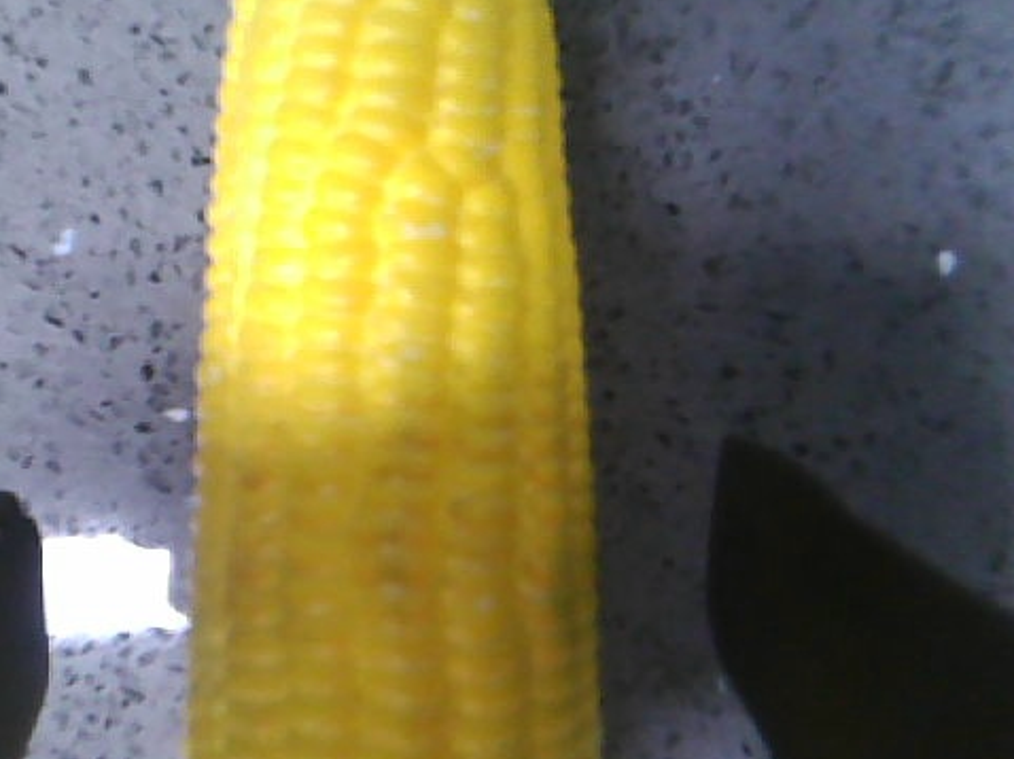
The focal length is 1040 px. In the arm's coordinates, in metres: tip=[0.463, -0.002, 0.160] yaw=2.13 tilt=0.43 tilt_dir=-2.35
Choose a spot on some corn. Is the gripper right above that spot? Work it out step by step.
Corn: pixel (397, 607)
Going straight down, the gripper lands at: (391, 560)
Gap right in the picture ~ 0.001 m
Gap up in the picture ~ -0.003 m
Picture right, in the arm's axes = (cos(yaw), sin(yaw)) = (cos(2.13), sin(2.13)) = (-0.531, 0.848)
Picture up, in the arm's axes = (-sin(yaw), cos(yaw)) = (-0.848, -0.531)
Move = gap right * picture right + gap up * picture up = 0.001 * (-0.531, 0.848) + (-0.003) * (-0.848, -0.531) = (0.002, 0.002) m
Goal = tip + move = (0.463, -0.002) + (0.002, 0.002) = (0.465, 0.000) m
Distance to move = sqrt(0.002**2 + 0.002**2) = 0.003 m
Lined up (within 0.02 m)? 0.003 < 0.02, so yes
